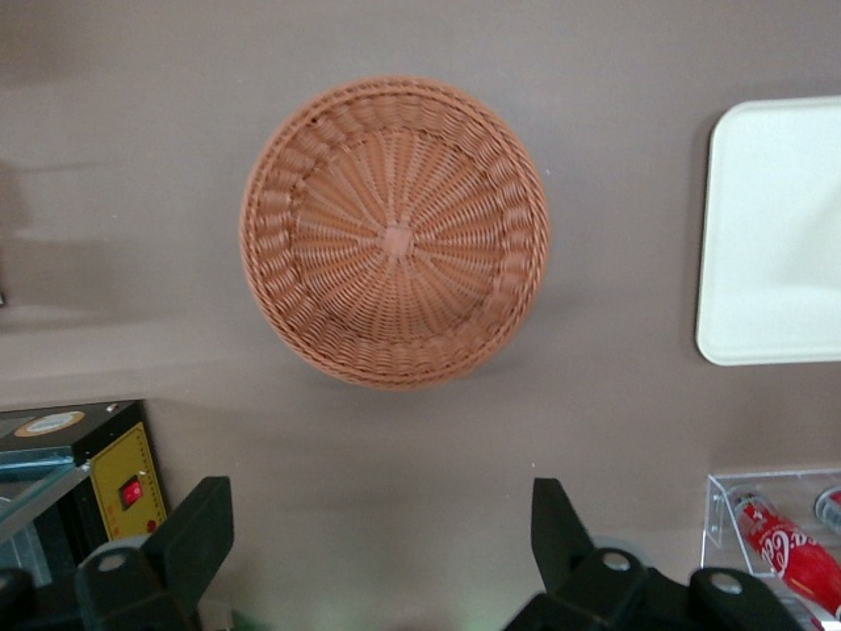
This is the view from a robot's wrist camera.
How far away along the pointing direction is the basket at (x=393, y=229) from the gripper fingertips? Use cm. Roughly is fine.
About 38 cm

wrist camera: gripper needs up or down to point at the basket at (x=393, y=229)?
Up

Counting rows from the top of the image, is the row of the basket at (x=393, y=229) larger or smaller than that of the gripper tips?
Smaller

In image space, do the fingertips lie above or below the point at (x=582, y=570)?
Above

